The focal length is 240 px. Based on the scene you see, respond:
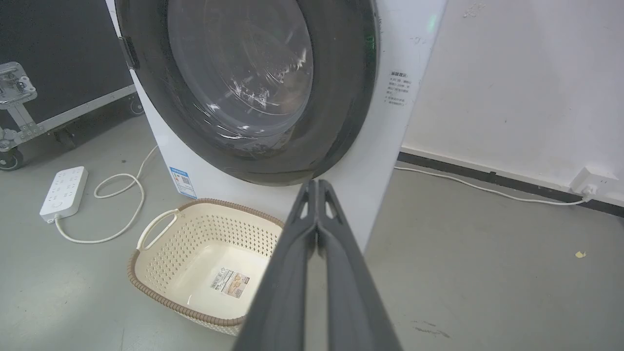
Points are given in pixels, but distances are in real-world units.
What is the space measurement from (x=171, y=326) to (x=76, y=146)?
1.01 metres

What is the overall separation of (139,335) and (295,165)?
0.50 metres

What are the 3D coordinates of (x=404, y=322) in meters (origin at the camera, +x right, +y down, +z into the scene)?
(0.218, 0.342, 0.535)

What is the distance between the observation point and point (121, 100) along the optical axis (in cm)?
120.3

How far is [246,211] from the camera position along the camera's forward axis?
583 millimetres

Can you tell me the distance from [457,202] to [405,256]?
329 mm

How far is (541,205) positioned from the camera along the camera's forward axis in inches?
32.68

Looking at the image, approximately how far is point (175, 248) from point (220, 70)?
42.9 centimetres

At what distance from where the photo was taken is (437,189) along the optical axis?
88.5 centimetres

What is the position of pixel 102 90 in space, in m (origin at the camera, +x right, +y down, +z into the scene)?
(-0.905, -0.360, 1.008)

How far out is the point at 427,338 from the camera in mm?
511

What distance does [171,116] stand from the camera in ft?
1.70

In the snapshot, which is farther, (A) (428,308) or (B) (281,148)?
(A) (428,308)

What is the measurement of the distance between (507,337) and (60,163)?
1.58 metres

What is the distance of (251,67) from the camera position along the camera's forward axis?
44.4cm

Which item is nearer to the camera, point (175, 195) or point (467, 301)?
point (467, 301)

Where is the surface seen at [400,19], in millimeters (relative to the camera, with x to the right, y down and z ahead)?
(115, -193, 294)

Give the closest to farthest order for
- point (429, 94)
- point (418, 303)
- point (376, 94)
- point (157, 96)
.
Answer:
point (376, 94)
point (157, 96)
point (418, 303)
point (429, 94)

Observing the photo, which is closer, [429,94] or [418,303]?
[418,303]

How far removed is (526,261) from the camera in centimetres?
65.7

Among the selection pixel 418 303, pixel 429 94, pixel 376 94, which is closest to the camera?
pixel 376 94

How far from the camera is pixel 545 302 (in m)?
0.57

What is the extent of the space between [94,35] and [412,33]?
4.034 ft
